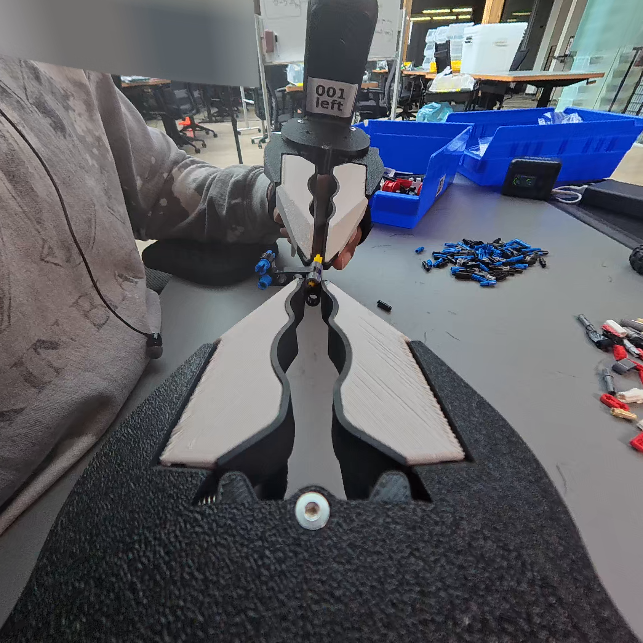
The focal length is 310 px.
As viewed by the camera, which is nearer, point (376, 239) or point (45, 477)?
point (45, 477)

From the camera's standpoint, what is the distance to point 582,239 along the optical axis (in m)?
0.416

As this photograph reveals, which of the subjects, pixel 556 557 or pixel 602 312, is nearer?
pixel 556 557

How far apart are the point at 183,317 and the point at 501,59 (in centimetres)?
491.3

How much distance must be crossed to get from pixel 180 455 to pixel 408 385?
5.6 centimetres

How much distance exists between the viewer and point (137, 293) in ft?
0.918

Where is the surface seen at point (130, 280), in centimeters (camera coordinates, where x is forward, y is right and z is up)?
(27.9, -17.6, 3.8)

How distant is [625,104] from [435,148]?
571.1 centimetres

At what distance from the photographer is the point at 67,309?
214 millimetres

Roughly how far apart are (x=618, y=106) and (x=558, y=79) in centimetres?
283.9

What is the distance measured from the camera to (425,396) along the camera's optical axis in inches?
3.10

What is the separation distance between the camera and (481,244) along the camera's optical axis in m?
0.398

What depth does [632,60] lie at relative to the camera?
388.3 cm

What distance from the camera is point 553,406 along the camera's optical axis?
0.224 metres

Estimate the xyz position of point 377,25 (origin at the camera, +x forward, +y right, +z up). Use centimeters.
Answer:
(192.3, 35.9, 189.7)

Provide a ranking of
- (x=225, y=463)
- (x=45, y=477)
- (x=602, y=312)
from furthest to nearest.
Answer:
(x=602, y=312)
(x=45, y=477)
(x=225, y=463)

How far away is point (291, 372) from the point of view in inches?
9.96

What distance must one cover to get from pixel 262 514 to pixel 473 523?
3.5 centimetres

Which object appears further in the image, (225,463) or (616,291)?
(616,291)

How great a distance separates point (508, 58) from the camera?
3.481 metres

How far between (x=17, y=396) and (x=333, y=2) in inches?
11.88

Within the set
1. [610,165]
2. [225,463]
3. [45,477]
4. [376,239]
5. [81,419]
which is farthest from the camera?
[610,165]

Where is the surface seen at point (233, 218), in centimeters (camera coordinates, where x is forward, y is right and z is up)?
(35.4, -10.3, 12.1)
